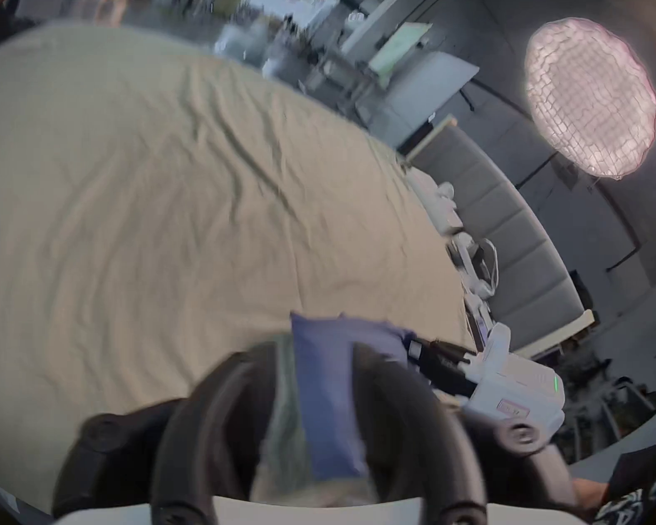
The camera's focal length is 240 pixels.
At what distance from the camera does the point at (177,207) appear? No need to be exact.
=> 22 cm
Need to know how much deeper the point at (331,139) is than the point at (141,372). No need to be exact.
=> 51 cm
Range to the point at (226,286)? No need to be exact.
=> 22 cm
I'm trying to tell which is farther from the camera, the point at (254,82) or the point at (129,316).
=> the point at (254,82)
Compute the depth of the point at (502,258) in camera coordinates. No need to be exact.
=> 77 cm
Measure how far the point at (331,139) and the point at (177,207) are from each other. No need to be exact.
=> 55 cm
